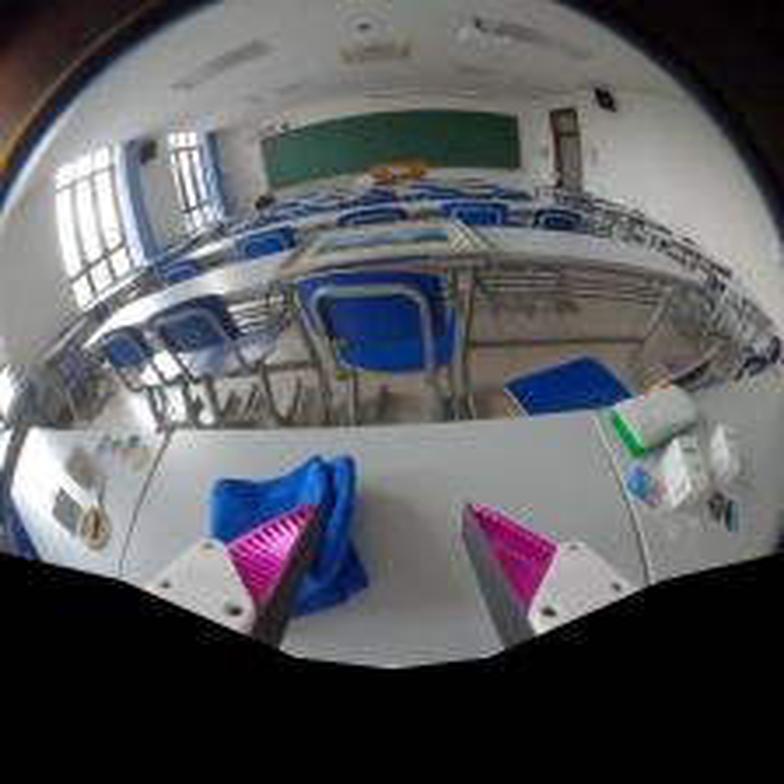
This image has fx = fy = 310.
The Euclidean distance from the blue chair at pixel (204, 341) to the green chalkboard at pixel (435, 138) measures six hundred thirty centimetres.
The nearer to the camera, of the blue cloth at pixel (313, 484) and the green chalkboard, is the blue cloth.
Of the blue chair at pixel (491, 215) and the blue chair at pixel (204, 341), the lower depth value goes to the blue chair at pixel (204, 341).
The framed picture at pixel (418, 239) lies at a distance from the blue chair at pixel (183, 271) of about one hundred fifty-eight centimetres.
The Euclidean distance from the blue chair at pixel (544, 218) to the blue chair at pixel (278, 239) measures one hundred fifty-five centimetres.
